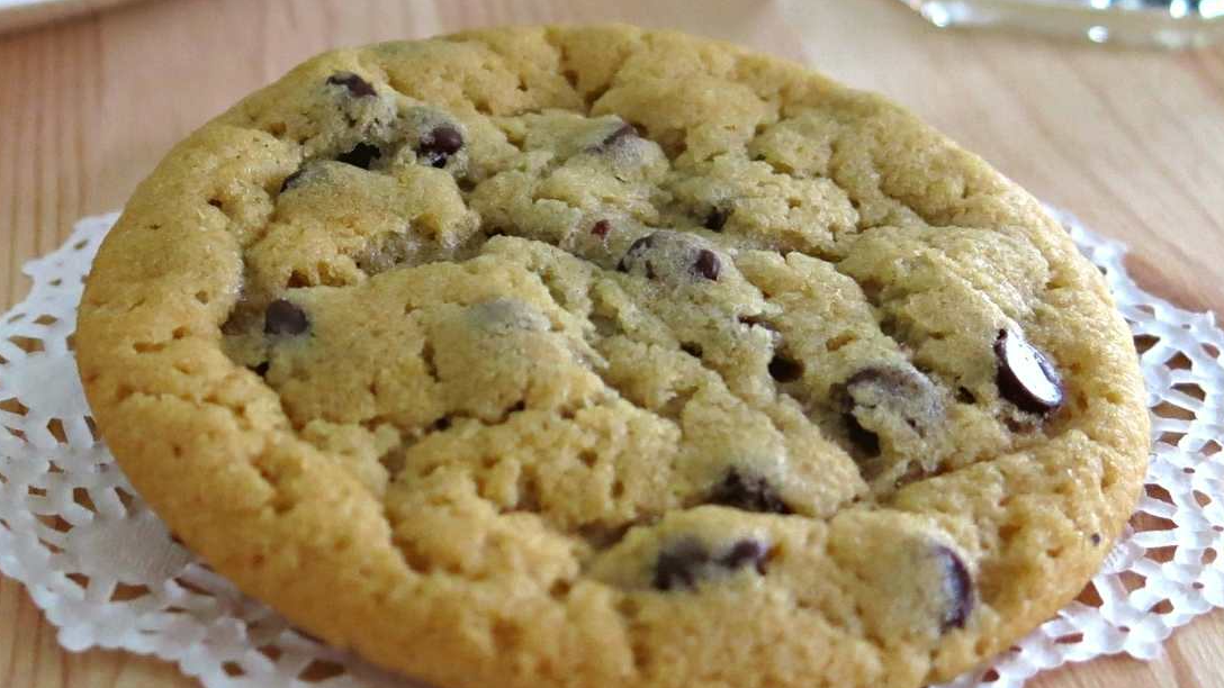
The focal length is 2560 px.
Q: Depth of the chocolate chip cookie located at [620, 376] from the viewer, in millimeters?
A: 210 millimeters from the camera.
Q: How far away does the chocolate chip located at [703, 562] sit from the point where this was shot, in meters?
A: Estimated at 0.194 meters.
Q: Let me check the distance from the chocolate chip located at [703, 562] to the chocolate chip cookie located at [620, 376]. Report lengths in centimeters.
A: Roughly 2.2 centimeters.
